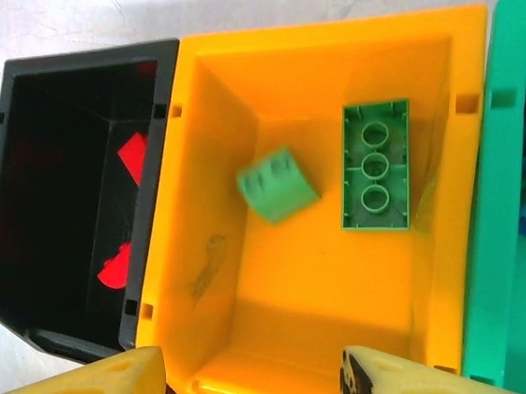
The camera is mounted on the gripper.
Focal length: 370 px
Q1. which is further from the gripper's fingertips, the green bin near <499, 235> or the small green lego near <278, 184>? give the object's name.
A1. small green lego

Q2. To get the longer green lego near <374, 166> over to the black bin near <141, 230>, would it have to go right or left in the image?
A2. left

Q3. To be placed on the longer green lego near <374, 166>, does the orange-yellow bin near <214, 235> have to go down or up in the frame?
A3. up

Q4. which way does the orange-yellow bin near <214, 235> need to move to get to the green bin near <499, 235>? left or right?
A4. right

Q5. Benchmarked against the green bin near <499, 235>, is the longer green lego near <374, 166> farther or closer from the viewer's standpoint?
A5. farther

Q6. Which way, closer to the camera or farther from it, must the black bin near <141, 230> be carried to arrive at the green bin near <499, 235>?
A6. closer

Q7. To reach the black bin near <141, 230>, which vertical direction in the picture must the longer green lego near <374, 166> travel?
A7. down

